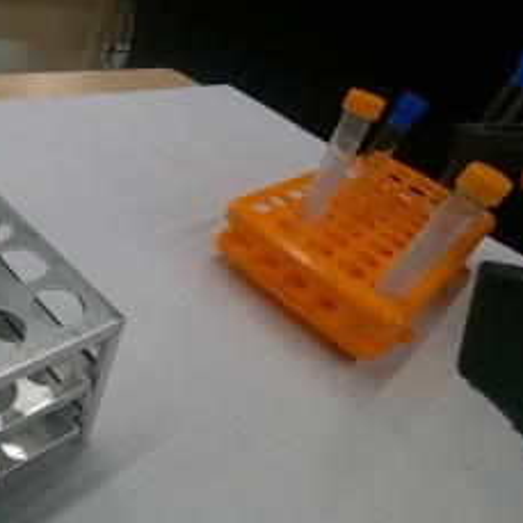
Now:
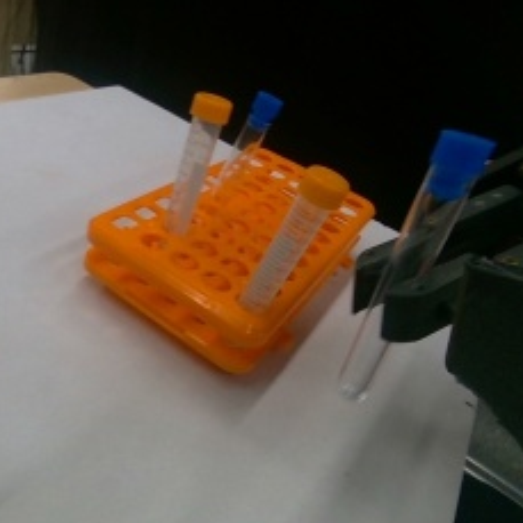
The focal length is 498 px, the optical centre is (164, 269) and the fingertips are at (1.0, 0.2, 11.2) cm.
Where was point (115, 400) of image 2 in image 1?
[248, 369]
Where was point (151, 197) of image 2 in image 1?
[285, 186]
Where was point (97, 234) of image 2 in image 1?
[235, 215]
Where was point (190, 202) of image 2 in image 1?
[326, 193]
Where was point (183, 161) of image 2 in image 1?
[328, 152]
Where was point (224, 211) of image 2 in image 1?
[351, 207]
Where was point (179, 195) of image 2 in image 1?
[318, 185]
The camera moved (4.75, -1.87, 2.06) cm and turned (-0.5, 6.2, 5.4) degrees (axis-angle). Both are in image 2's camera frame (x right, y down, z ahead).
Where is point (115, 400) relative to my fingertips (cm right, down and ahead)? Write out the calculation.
In image 1: (248, 369)
Lens distortion: small
Corrected for the turn = (248, 369) rotated by (0.5, -6.2, -5.4) degrees = (202, 357)
Disparity in x = 202 - 115 = 87 px
Pixels from centre = 202 - 164 = 38 px
Depth = (focal length × move right - pixels from centre × move ahead) / disparity = (498 × 4.75 - 38 × 2.06) / 87 = (2365.5 - 78.28) / 87 = 2287.22 / 87 = 26.3 cm
Right of the camera = (x - centre x) × depth / focal length = (115 - 164) × 26.3 / 498 = -2.6 cm
Down from the camera = (y - centre y) × depth / focal length = (400 - 269) × 26.3 / 498 = 6.9 cm
From the fingertips = (right, down, depth) - fingertips = (-2.6, 6.9, 26.3) - (1.0, 0.2, 11.2) = (-3.6, 6.7, 15.1) cm
Is that point where the fingertips would close? no
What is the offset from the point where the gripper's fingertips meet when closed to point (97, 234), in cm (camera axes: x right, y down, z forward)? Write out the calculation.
In image 1: (235, 215)
Lens distortion: small
Corrected for the turn = (235, 215) rotated by (0.5, -6.2, -5.4) degrees = (175, 207)
Disparity in x = 175 - 97 = 78 px
Pixels from centre = 175 - 164 = 11 px
Depth = (focal length × move right - pixels from centre × move ahead) / disparity = (498 × 4.75 - 11 × 2.06) / 78 = (2365.5 - 22.66) / 78 = 2342.84 / 78 = 30.0 cm
Right of the camera = (x - centre x) × depth / focal length = (97 - 164) × 30.0 / 498 = -4.0 cm
Down from the camera = (y - centre y) × depth / focal length = (234 - 269) × 30.0 / 498 = -2.1 cm
From the fingertips = (right, down, depth) - fingertips = (-4.0, -2.1, 30.0) - (1.0, 0.2, 11.2) = (-5.0, -2.3, 18.8) cm
Is that point where the fingertips would close? no
